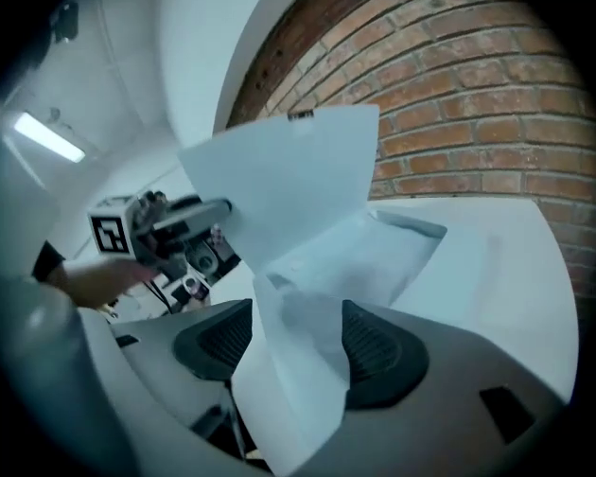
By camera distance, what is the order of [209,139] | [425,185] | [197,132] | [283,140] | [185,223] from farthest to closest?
[197,132] > [425,185] > [283,140] > [185,223] > [209,139]

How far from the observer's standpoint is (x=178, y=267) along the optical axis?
0.174 metres

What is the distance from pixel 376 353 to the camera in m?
0.055

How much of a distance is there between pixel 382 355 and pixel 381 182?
46.6cm

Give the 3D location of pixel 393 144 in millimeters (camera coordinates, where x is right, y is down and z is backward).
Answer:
(252, -246, -294)

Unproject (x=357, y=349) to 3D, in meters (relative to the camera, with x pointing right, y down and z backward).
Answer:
(0.035, 0.066, -0.070)

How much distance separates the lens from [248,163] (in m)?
0.159

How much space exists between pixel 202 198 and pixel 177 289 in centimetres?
278.3

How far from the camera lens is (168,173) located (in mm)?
1815

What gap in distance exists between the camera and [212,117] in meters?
0.555

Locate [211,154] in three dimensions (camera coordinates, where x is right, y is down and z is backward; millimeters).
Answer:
(-97, -93, -130)

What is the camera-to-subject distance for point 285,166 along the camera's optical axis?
0.185m

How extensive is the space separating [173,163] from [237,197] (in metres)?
2.911

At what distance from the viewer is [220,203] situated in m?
0.156

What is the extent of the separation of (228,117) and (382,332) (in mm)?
1045

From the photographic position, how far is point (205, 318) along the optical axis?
0.055 meters

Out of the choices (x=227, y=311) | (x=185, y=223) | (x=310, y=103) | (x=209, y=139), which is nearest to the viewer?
(x=227, y=311)

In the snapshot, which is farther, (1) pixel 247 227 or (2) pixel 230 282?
(2) pixel 230 282

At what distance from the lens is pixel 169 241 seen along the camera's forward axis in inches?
5.72

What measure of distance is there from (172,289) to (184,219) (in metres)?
2.940

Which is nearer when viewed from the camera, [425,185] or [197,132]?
[425,185]

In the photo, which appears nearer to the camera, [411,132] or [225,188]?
[225,188]

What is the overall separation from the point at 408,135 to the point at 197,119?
1211mm
